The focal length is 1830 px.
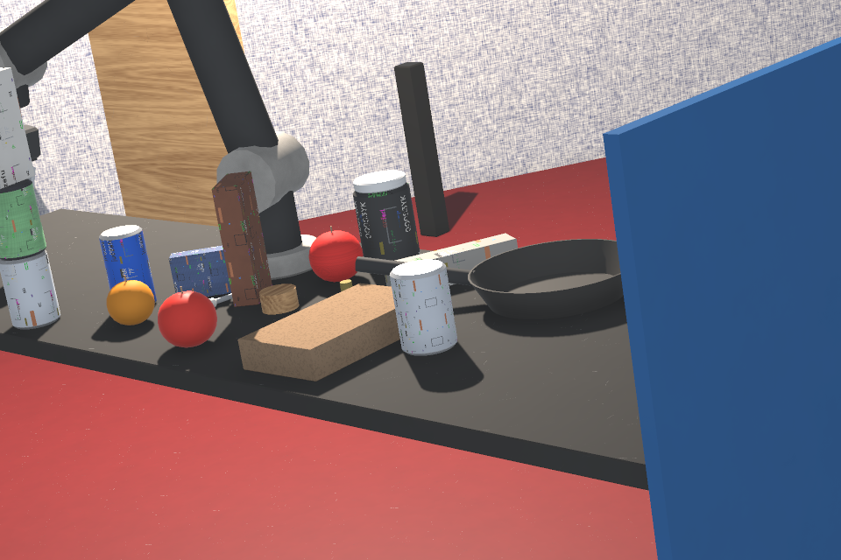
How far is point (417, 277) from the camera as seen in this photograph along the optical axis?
7.652ft

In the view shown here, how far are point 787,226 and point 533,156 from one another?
157.99 inches

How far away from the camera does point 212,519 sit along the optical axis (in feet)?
11.959

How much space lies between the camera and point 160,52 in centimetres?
445.0

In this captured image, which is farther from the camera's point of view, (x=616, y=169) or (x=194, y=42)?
(x=194, y=42)

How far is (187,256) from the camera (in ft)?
9.097

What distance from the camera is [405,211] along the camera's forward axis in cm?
277.4

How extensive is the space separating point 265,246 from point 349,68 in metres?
3.027

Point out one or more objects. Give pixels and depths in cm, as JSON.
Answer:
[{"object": "box", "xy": [242, 237], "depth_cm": 267.9}]

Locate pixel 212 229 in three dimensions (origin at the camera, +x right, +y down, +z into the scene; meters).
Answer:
(-0.364, -0.088, 3.196)

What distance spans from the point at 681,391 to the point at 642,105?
13.899ft

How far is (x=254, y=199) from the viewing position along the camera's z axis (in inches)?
107.95

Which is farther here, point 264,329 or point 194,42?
point 194,42

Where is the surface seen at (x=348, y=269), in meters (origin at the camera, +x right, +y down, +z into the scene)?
(-0.108, -0.016, 2.727)

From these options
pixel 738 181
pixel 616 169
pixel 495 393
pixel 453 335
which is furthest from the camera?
pixel 453 335

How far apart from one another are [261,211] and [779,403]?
1029 millimetres

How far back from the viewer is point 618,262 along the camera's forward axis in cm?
255.8

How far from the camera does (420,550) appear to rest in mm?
3353
